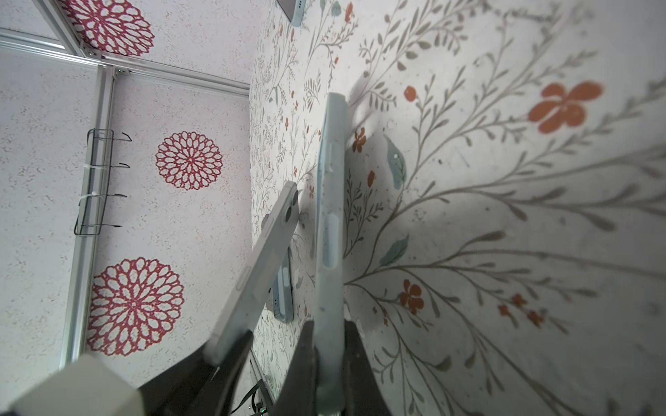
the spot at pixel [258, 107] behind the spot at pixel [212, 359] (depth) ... 411 millimeters
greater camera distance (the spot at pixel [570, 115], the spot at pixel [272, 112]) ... The spot at pixel [272, 112]
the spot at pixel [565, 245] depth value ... 64 millimeters
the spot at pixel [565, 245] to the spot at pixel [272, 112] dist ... 425 millimeters
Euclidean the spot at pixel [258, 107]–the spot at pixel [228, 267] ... 427 millimeters
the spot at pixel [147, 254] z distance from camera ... 601 millimeters
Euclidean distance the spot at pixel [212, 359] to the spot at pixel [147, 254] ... 600 millimeters
